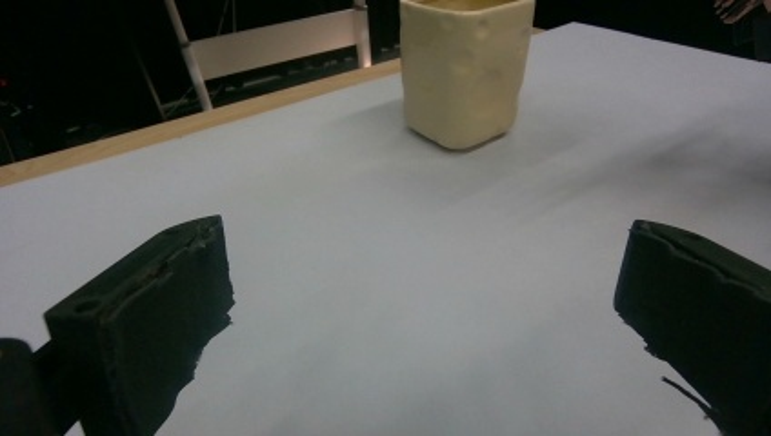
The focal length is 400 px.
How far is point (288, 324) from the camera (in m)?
0.212
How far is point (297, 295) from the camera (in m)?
0.227
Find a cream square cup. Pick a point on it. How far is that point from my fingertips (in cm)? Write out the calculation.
Where the fingertips would meet: pixel (419, 244), depth: about 11.4 cm
Cream square cup: pixel (464, 35), depth: about 27.1 cm
Forward = object depth - fingertip depth = 27.1 - 11.4 = 15.7 cm
Right of the fingertips: about 4.5 cm
Down from the fingertips: about -13.4 cm
Distance = sqrt(forward^2 + right^2 + down^2) = sqrt(15.7^2 + 4.5^2 + (-13.4)^2) = 21.1 cm
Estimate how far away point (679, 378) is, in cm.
17.8
